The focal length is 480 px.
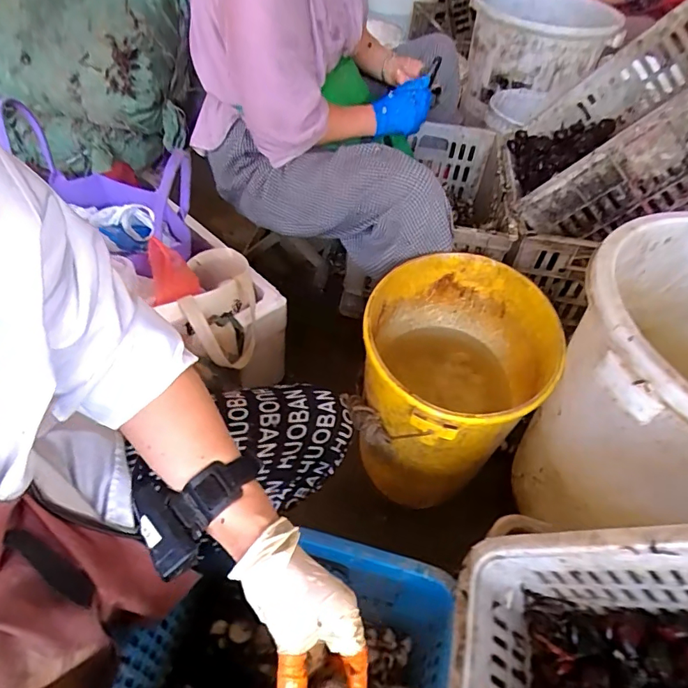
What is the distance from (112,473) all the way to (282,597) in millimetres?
225

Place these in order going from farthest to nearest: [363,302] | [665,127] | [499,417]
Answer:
[363,302] > [665,127] > [499,417]

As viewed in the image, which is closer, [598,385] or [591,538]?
[591,538]

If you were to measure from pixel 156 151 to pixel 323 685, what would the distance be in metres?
1.657

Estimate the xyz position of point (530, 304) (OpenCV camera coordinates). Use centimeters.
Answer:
(30.9, -6.6, 79.3)

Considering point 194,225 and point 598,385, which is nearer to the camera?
point 598,385

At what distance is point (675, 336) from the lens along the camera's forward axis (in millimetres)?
760

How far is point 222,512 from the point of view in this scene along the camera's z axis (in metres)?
0.367

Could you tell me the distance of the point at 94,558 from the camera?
0.412 metres

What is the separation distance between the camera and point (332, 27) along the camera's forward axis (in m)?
0.985

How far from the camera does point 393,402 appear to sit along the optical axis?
66.9 centimetres

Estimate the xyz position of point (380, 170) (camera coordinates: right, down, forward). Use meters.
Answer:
(0.062, -0.292, 0.803)

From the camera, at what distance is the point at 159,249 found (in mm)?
768

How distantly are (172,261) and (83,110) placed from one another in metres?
1.078

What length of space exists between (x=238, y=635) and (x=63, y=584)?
0.379m

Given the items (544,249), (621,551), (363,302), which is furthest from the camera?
(363,302)

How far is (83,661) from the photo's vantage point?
1.281ft

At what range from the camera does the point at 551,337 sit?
74.2cm

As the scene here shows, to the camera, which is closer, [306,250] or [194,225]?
[194,225]

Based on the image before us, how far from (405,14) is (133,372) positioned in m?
1.668

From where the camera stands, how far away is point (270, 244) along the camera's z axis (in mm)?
1347

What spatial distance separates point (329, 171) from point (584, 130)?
0.546 m

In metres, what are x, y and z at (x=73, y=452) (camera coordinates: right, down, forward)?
(-0.274, 0.110, 0.485)
